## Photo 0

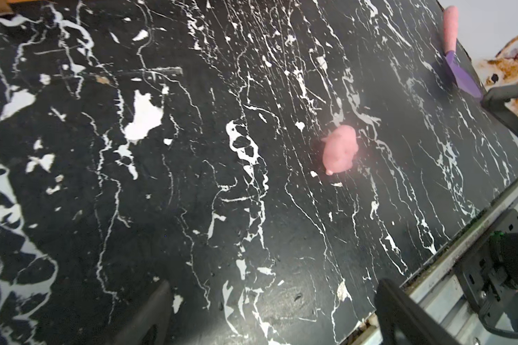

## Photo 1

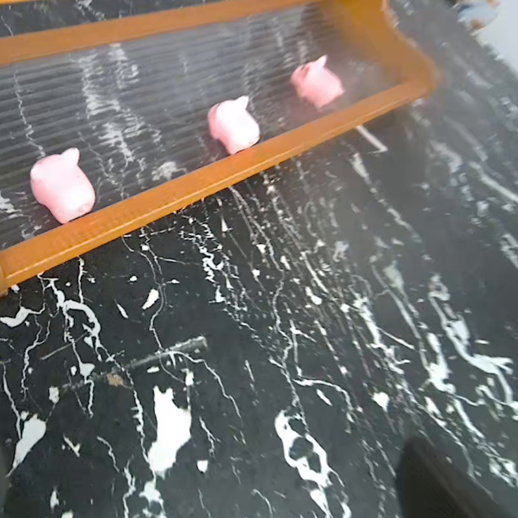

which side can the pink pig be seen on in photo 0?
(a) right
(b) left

a

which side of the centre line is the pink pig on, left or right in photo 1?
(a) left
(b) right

a

